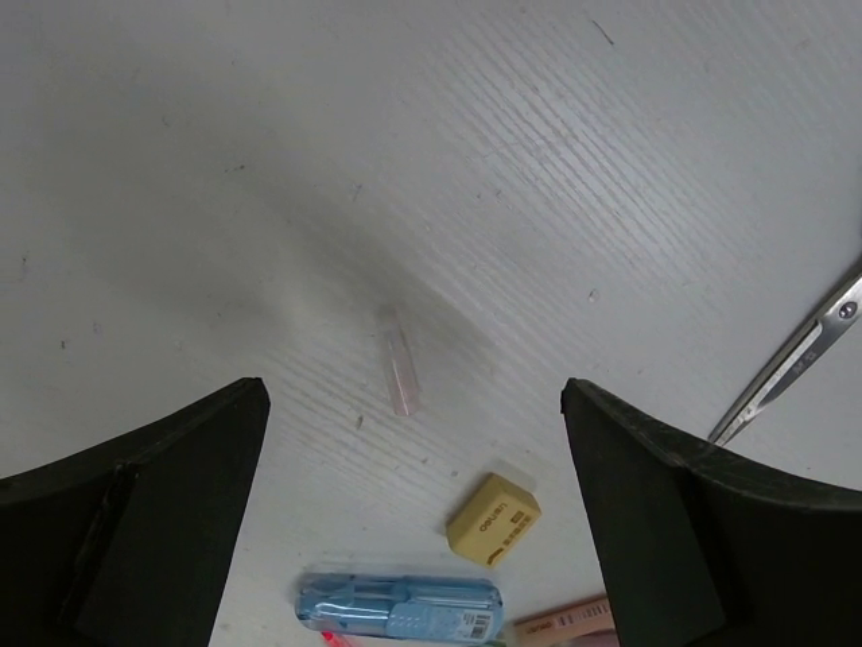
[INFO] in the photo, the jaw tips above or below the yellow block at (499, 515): above
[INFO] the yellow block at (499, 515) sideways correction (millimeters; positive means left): -30
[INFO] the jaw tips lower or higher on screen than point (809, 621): higher
